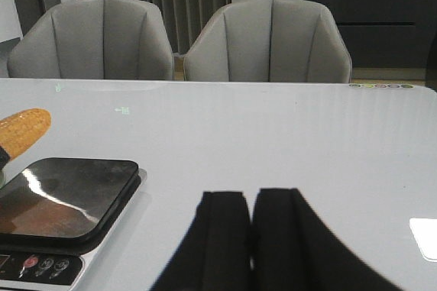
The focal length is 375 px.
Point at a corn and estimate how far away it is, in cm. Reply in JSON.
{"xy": [21, 129], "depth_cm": 35.9}
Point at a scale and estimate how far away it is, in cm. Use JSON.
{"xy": [65, 196], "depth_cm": 39.7}
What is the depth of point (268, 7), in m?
1.143
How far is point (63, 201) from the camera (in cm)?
39.0
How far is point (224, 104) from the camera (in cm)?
74.8
